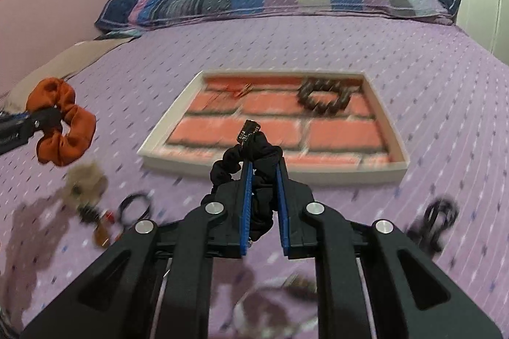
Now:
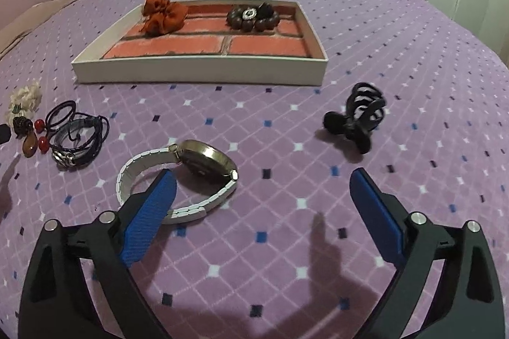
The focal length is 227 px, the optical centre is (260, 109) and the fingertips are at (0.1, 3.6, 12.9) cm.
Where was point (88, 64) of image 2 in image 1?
[162, 157]
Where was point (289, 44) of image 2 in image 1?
[364, 130]
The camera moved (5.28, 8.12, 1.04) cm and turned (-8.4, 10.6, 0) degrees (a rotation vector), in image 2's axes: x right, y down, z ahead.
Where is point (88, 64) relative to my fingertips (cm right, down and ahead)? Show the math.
In image 1: (162, 157)
Lens distortion: too large to triangulate
Depth: about 22.6 cm
Right of the camera: about -22.2 cm
Down from the camera: about -5.8 cm
Offset = (right, down, depth) - fingertips = (-22.2, -5.8, 22.6) - (0.1, 3.6, 12.9) = (-22.3, -9.4, 9.7) cm
Would closing now pinch that exact spot? no
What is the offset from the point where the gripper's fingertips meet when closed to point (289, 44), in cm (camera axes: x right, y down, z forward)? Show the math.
In image 1: (364, 130)
Lens distortion: too large to triangulate
Depth: about 33.1 cm
Right of the camera: about 4.4 cm
Down from the camera: about -9.9 cm
Offset = (right, down, depth) - fingertips = (4.4, -9.9, 33.1) - (0.1, 3.6, 12.9) = (4.3, -13.5, 20.2) cm
Would closing now pinch that exact spot? no
